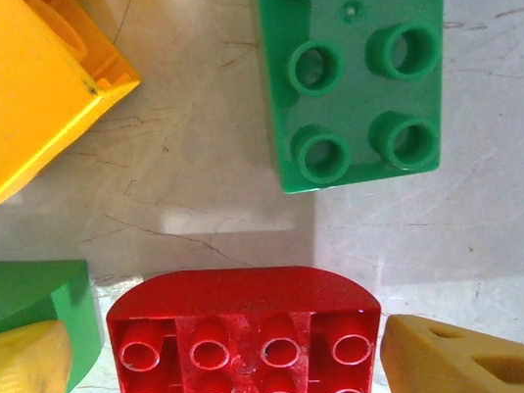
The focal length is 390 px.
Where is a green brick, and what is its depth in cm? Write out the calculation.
Position in the image: (351, 25)
Endpoints: (263, 74), (441, 74)
Apparent span = 441 - 263 = 178 px
Actual span ≈ 3.2 cm
Depth = focal length × actual span / apparent span = 390 × 3.2 / 178 = 7.0 cm
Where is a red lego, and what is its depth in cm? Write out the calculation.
Position in the image: (276, 341)
Endpoints: (112, 347), (376, 338)
Apparent span = √((376 - 112)² + (347 - 338)²) = 264 px
Actual span ≈ 6.1 cm
Depth = focal length × actual span / apparent span = 390 × 6.1 / 264 = 9.0 cm
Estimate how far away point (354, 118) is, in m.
0.070
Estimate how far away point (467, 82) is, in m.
0.088
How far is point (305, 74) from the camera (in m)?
0.069
